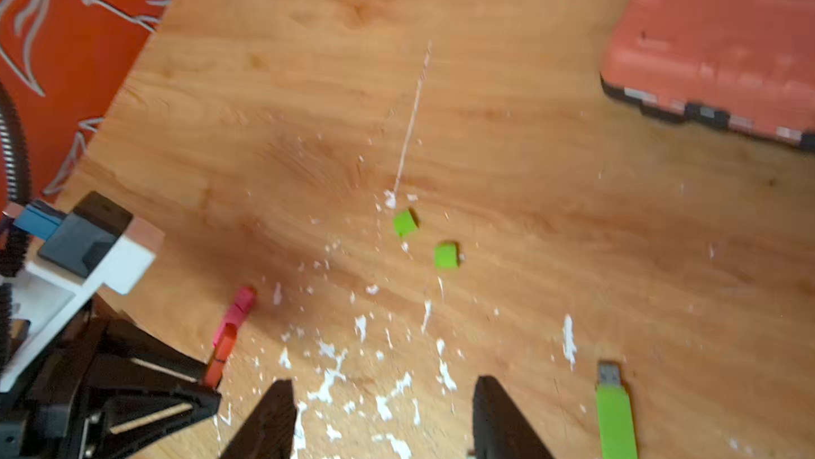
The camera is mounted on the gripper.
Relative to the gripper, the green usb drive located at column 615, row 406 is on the right.
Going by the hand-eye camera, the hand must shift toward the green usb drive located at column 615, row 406 down.
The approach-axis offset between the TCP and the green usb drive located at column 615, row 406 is 8.8 cm.
